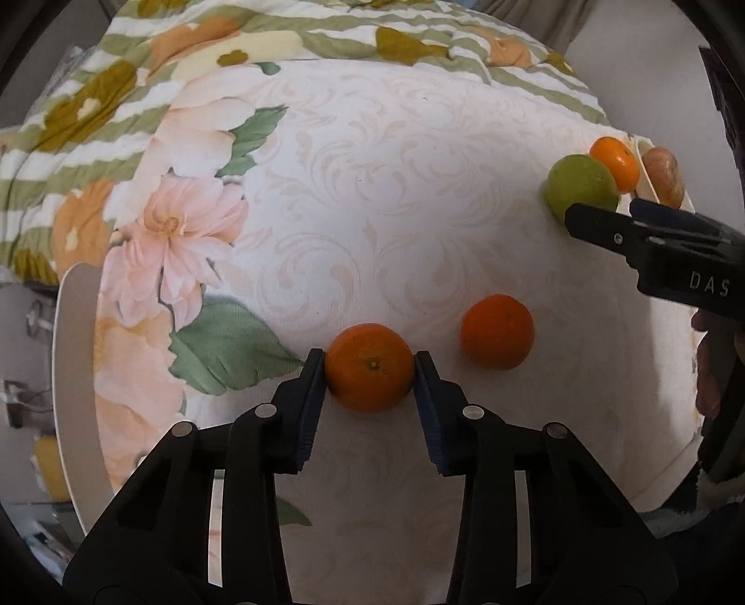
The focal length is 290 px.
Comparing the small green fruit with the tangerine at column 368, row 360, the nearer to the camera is the tangerine.
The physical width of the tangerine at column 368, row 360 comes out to 1.4 inches.
